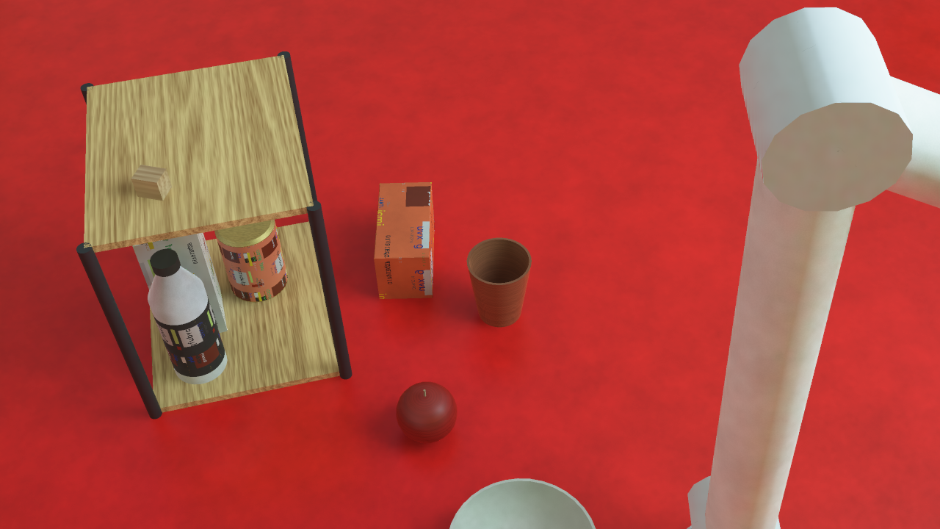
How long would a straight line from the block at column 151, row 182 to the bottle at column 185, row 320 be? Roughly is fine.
roughly 0.2 meters

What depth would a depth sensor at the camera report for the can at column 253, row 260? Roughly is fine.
roughly 1.3 meters

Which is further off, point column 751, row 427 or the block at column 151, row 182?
the block at column 151, row 182

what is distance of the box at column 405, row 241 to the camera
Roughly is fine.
roughly 1.3 meters

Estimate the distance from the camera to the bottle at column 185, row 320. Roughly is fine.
roughly 1.2 meters

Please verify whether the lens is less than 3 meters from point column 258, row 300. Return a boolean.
true

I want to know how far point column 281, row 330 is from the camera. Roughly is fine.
roughly 1.3 meters

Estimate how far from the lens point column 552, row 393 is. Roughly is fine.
roughly 1.2 meters

